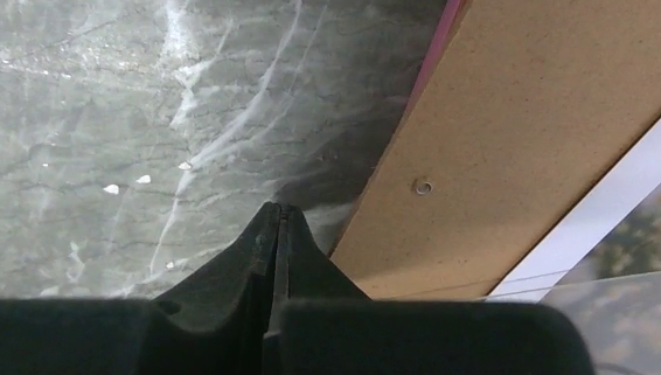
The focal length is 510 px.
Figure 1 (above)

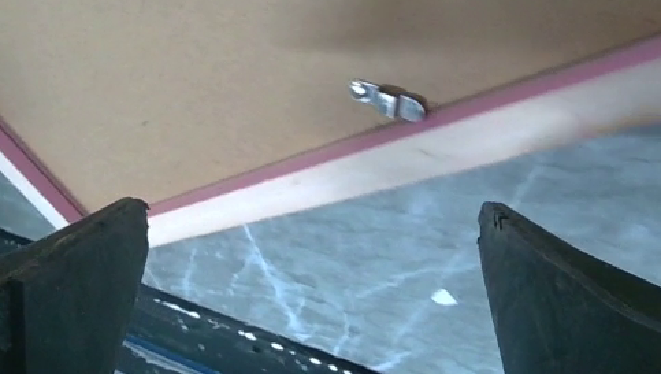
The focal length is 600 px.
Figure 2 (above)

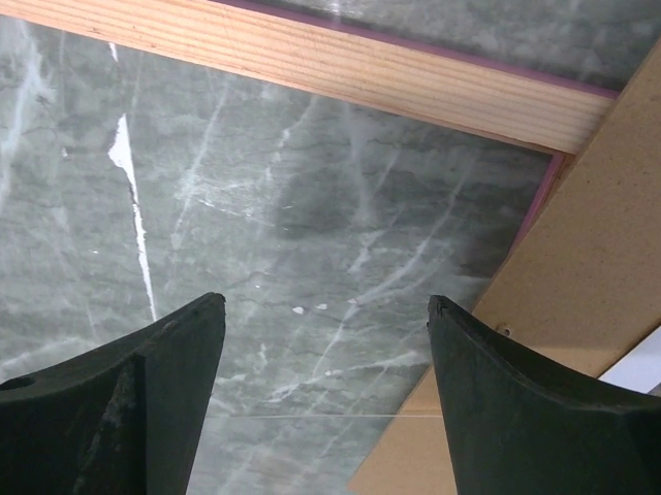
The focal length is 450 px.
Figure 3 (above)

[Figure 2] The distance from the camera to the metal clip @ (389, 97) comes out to 18.1 cm.
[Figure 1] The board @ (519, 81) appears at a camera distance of 11.5 cm.
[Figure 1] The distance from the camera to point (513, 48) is 10.9 cm.
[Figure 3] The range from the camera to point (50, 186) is 18.6 cm.
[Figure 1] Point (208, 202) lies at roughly 15.3 cm from the camera.
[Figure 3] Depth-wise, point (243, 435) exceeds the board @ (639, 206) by 11.3 cm.
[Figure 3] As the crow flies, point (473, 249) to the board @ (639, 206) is 5.1 cm.
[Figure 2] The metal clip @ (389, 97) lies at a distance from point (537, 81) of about 4.4 cm.
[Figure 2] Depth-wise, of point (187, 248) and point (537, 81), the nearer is point (537, 81).
